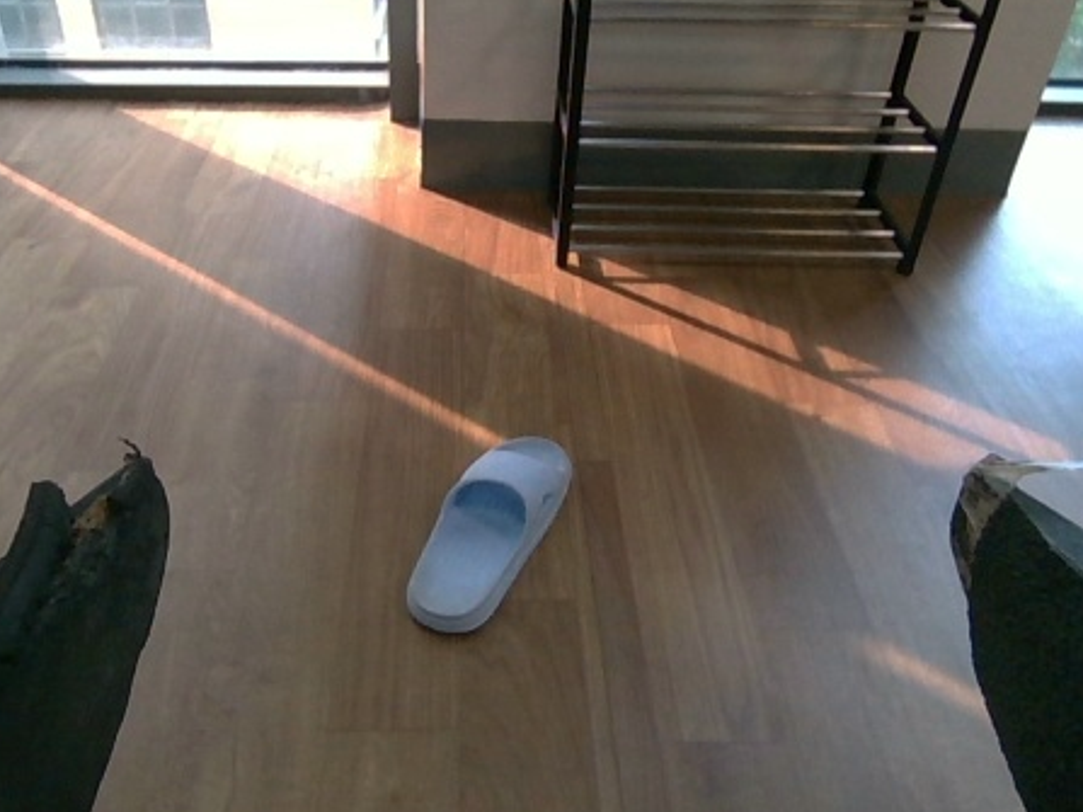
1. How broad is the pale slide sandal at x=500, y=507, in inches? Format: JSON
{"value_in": 3.2}
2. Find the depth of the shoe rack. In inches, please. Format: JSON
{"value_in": 50.5}
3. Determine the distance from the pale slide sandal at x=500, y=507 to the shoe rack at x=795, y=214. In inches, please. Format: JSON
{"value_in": 27.5}
